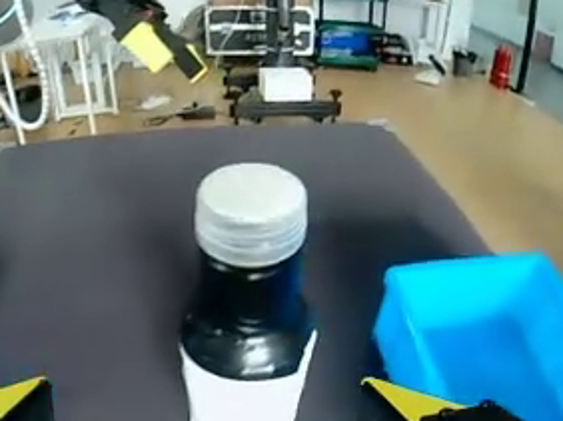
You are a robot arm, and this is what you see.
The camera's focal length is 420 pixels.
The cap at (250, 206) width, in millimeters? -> ~38 mm
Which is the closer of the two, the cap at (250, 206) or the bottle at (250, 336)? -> The cap
